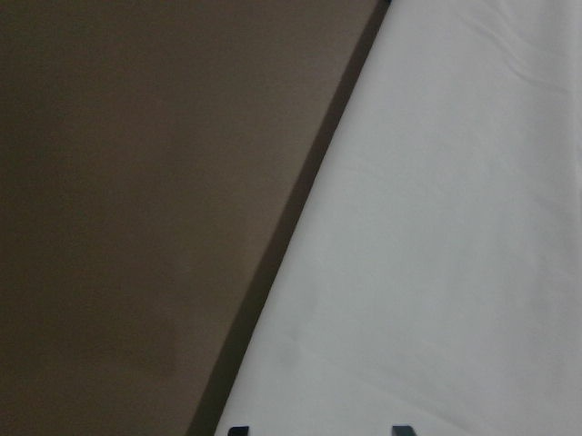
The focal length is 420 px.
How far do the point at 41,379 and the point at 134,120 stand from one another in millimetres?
112

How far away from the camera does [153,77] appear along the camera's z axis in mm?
191

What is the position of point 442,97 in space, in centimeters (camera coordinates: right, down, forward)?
(9.4, -7.7, 26.4)

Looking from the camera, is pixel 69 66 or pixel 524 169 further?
pixel 524 169

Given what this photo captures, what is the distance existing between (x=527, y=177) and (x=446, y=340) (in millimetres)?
132

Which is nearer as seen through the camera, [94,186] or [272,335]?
[94,186]

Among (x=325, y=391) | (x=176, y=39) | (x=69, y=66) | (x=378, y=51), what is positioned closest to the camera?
(x=69, y=66)

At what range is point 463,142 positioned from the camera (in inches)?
10.65

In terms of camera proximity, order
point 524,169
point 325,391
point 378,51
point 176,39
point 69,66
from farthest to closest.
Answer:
point 524,169, point 378,51, point 325,391, point 176,39, point 69,66

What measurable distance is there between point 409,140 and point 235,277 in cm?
13.3

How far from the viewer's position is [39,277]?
0.548ft

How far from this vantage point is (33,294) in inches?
6.52

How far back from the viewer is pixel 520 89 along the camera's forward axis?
301 mm

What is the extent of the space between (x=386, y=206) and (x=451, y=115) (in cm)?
7.9

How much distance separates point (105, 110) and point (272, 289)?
11.1 centimetres

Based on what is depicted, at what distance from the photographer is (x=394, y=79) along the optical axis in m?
0.249

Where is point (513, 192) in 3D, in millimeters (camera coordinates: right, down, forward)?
(152, -19, 289)

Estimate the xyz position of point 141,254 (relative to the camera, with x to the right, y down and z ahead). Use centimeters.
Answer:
(-6.5, 1.5, 18.4)

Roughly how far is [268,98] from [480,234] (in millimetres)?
162

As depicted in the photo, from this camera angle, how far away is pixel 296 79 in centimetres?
22.4

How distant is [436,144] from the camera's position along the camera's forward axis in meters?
0.261

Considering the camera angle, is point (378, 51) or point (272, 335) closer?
point (272, 335)

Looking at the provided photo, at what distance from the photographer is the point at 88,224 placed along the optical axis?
0.176m
